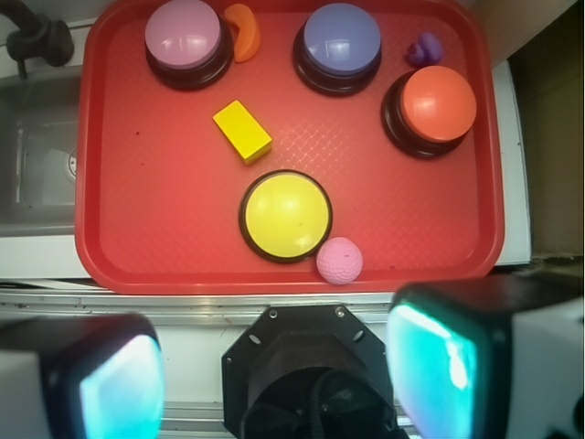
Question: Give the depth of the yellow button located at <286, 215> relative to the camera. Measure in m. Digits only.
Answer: 0.255

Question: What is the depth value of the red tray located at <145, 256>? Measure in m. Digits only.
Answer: 0.288

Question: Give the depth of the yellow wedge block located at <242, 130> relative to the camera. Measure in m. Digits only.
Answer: 0.274

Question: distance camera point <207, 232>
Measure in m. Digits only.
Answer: 0.288

